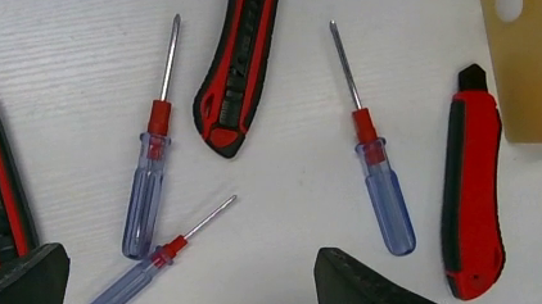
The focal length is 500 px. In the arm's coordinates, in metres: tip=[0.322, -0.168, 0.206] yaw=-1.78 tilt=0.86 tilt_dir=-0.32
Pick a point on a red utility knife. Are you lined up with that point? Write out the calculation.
Red utility knife: pixel (473, 241)
Going straight down, the gripper lands at: (167, 215)
Error right in the image ≈ 0.204 m
Error up in the image ≈ -0.016 m
Image right, in the arm's axes = (cos(yaw), sin(yaw)) = (cos(-1.78), sin(-1.78)) = (-0.208, -0.978)
Image up, in the arm's axes = (-sin(yaw), cos(yaw)) = (0.978, -0.208)
Move = error right × image right + error up × image up = 0.204 × (-0.208, -0.978) + (-0.016) × (0.978, -0.208) = (-0.058, -0.196) m
Target = tip + move = (0.322, -0.168) + (-0.058, -0.196) = (0.264, -0.364) m
Length of the move = √((-0.058)² + (-0.196)²) = 0.204 m
Lined up (within 0.02 m)? 0.204 ≥ 0.02, so no
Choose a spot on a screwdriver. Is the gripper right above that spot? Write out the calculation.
Screwdriver: pixel (382, 178)
Going straight down, the gripper lands at: (167, 215)
Error right in the image ≈ 0.141 m
Error up in the image ≈ 0.026 m
Image right, in the arm's axes = (cos(yaw), sin(yaw)) = (cos(-1.78), sin(-1.78)) = (-0.208, -0.978)
Image up, in the arm's axes = (-sin(yaw), cos(yaw)) = (0.978, -0.208)
Move = error right × image right + error up × image up = 0.141 × (-0.208, -0.978) + 0.026 × (0.978, -0.208) = (-0.004, -0.143) m
Target = tip + move = (0.322, -0.168) + (-0.004, -0.143) = (0.318, -0.311) m
Length of the move = √((-0.004)² + (-0.143)²) = 0.143 m
Lined up (within 0.02 m)? 0.143 ≥ 0.02, so no
